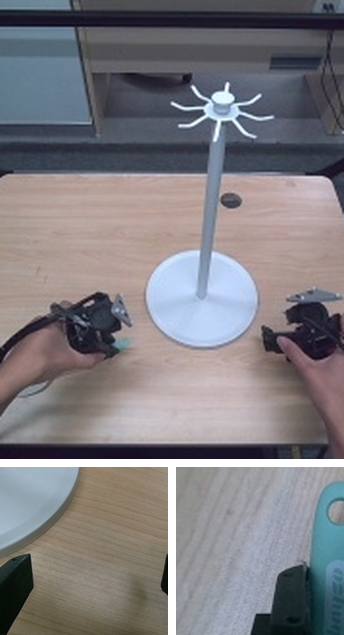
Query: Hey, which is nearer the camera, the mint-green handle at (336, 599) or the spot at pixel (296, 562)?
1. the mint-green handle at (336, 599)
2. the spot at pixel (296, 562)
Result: 1
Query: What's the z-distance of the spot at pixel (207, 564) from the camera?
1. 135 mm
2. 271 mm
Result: 1
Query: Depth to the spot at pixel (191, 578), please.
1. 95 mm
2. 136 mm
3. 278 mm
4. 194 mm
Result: 2
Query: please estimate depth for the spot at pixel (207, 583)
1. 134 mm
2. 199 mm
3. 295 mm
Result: 1
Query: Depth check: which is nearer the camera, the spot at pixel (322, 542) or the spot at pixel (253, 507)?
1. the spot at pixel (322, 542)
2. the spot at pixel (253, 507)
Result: 1
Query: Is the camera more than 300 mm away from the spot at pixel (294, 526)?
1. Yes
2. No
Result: 2
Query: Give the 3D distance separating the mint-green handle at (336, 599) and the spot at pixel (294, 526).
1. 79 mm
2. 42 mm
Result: 2
